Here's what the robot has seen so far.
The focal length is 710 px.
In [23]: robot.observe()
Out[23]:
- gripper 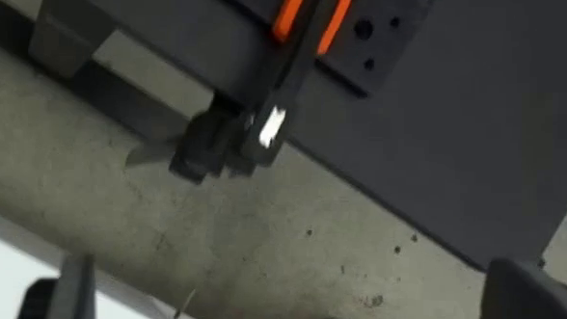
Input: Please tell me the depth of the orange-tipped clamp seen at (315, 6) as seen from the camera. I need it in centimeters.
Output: roughly 36.5 cm
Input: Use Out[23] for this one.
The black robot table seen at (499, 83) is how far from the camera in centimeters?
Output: roughly 45.1 cm
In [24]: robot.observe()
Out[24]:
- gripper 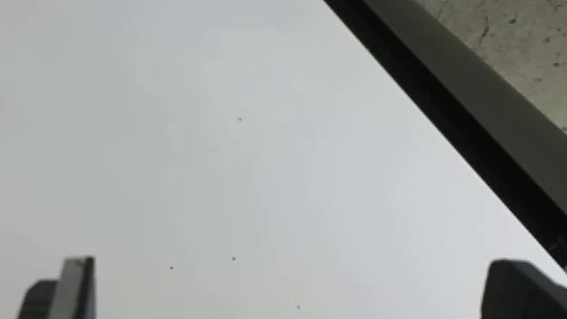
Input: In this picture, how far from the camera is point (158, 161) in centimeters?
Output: roughly 33.2 cm
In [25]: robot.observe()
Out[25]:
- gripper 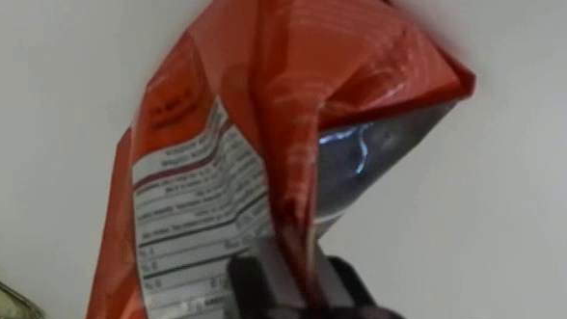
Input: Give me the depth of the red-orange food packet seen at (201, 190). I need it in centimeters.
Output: roughly 18.6 cm
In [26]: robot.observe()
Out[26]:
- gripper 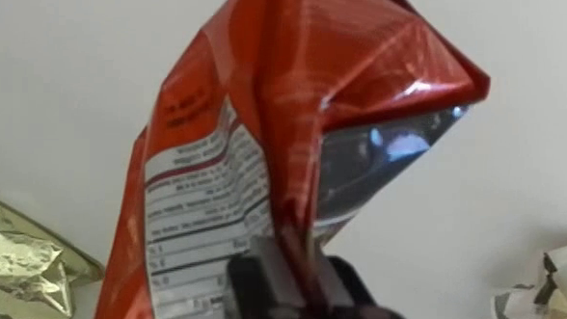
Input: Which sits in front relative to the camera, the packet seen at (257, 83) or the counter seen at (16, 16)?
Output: the packet
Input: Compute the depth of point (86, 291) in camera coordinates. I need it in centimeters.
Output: roughly 63.7 cm
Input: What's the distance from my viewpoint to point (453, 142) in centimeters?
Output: roughly 42.3 cm
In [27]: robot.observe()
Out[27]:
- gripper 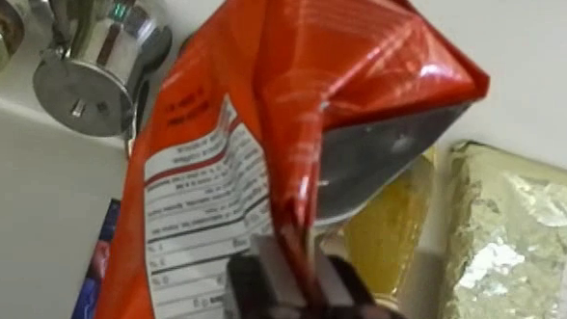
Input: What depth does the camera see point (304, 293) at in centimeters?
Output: roughly 14.3 cm
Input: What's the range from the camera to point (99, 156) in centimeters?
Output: roughly 67.5 cm
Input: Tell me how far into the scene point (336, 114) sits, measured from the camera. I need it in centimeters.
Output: roughly 16.4 cm
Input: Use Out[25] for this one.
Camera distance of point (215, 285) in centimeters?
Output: roughly 17.4 cm
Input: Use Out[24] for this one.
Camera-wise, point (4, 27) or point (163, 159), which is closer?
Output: point (4, 27)
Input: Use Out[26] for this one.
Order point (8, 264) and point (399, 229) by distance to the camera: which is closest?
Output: point (399, 229)
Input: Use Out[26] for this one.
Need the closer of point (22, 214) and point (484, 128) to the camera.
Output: point (484, 128)
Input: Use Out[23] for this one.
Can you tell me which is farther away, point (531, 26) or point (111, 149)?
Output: point (111, 149)
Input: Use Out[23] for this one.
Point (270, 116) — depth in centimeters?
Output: roughly 35.1 cm
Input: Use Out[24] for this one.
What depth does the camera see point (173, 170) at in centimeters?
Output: roughly 33.6 cm
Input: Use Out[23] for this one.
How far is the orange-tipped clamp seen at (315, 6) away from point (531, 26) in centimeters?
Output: roughly 16.0 cm
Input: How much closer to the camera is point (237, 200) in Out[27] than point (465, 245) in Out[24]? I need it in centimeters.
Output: 22.0 cm
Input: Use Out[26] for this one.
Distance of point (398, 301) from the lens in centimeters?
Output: roughly 56.3 cm
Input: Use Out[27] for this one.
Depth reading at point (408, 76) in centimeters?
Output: roughly 17.2 cm
